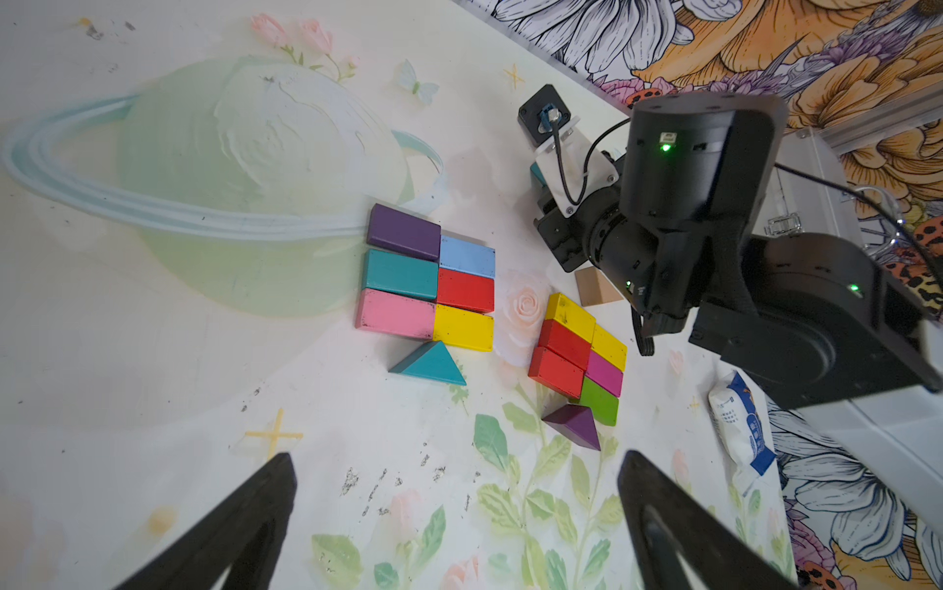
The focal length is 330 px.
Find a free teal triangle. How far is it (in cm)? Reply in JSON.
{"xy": [430, 363], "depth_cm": 24.9}
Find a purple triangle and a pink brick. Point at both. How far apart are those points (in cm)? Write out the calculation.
Purple triangle: pixel (571, 421), depth ≈ 31.3 cm
Pink brick: pixel (391, 314), depth ≈ 25.6 cm
Difference in the image plane ≈ 18.7 cm
Depth difference = 31.3 − 25.6 = 5.7 cm
Total distance = √(difference in the image plane² + depth difference²) = √(18.7² + 5.7²) = 19.5 cm
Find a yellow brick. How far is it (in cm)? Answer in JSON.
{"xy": [463, 328], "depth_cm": 28.7}
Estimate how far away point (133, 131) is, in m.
0.209
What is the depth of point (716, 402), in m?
0.478
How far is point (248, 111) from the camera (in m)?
0.245
